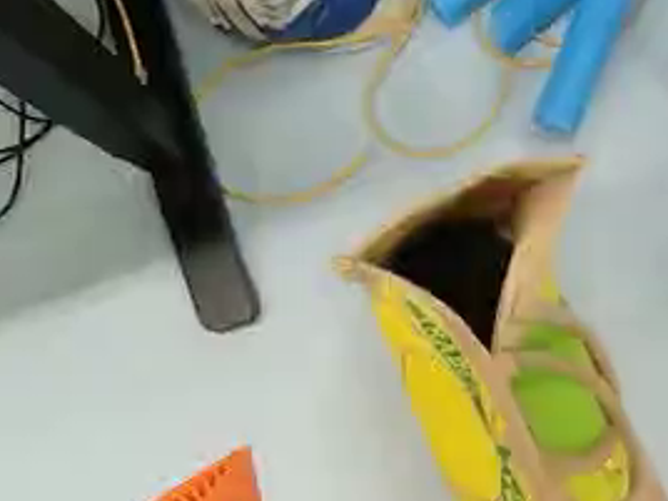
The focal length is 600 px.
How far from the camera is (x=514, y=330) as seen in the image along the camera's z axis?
459 mm

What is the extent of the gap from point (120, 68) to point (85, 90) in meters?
0.08

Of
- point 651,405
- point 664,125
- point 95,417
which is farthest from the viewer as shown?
point 95,417

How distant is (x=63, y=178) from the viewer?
2.968 ft

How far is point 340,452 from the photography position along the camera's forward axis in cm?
73.7

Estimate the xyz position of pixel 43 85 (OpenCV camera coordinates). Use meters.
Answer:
(-0.223, -0.126, 0.578)

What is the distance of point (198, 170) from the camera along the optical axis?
801mm

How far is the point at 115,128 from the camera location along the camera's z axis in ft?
2.20

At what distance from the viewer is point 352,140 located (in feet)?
2.72

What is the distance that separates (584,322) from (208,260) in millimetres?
469

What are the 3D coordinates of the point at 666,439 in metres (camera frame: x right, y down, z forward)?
(0.404, 0.231, 0.645)

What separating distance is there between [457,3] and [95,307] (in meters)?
0.60

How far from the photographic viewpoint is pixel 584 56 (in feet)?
2.17

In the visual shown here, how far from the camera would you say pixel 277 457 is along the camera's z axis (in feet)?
2.47

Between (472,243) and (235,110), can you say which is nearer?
(472,243)

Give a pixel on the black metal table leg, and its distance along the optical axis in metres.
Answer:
(51, 33), 0.567 metres

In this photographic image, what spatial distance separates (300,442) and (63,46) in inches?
18.28

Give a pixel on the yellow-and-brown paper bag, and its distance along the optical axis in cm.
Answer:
(524, 457), 41.6 cm

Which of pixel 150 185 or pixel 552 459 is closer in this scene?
pixel 552 459
